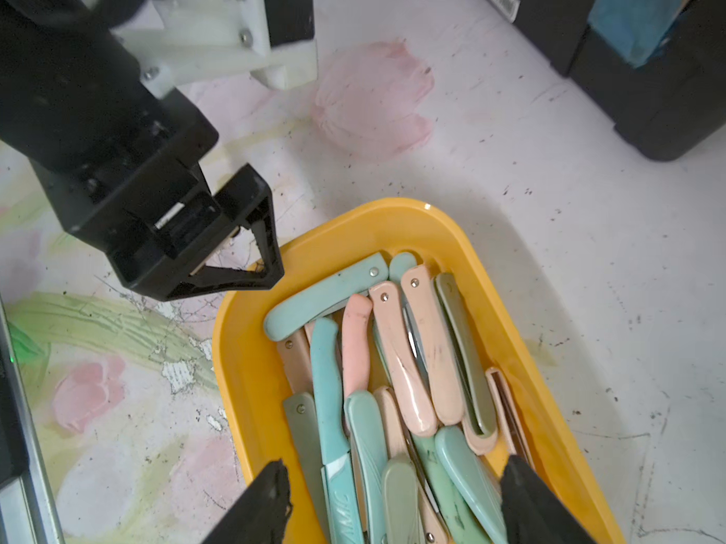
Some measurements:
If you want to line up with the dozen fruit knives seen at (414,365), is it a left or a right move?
From what I can see, right.
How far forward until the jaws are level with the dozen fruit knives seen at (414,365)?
Estimated 119 mm.
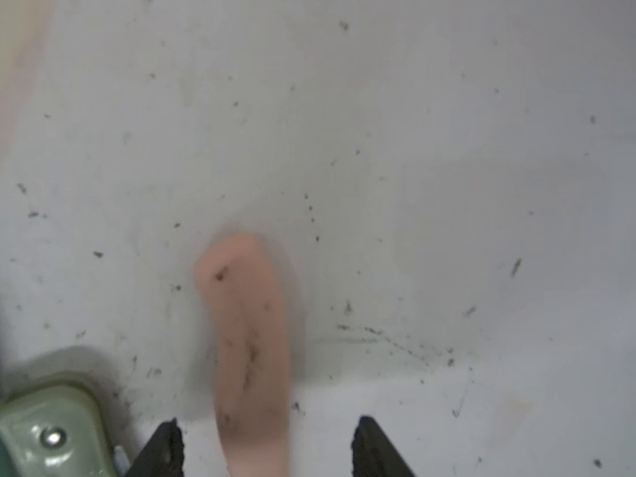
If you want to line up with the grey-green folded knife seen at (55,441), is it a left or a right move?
From what I can see, left.
